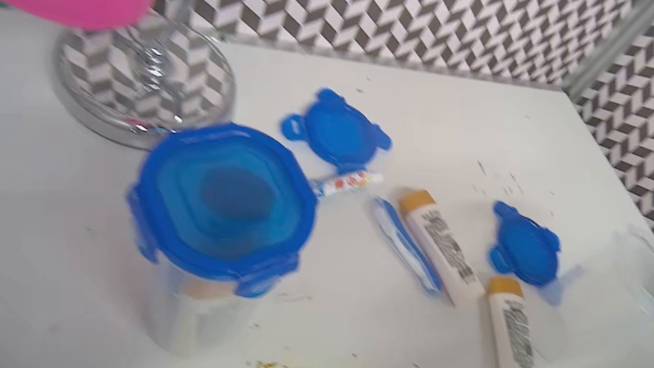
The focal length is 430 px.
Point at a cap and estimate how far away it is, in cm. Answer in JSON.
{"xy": [224, 202], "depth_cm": 21.9}
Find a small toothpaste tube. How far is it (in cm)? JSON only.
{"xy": [428, 226], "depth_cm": 44.9}
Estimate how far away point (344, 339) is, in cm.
36.7
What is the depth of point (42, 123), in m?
0.346
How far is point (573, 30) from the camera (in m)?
0.753
